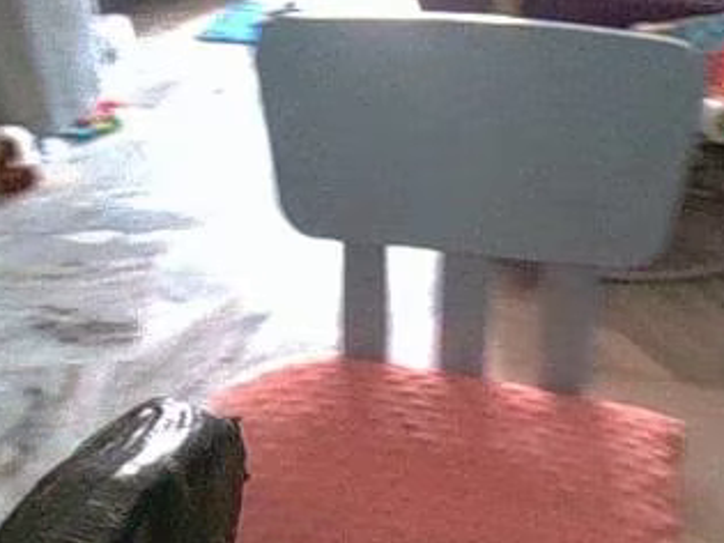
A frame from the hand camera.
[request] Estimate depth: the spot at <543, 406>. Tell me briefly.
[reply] Close to 75.4 cm.
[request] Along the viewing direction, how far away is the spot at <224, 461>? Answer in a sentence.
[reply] I'd say 9.7 cm.
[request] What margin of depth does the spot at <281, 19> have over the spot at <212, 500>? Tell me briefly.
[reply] Roughly 68.7 cm.
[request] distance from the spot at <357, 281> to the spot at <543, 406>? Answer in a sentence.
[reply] It's about 20.1 cm.
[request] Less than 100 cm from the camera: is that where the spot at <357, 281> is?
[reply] yes
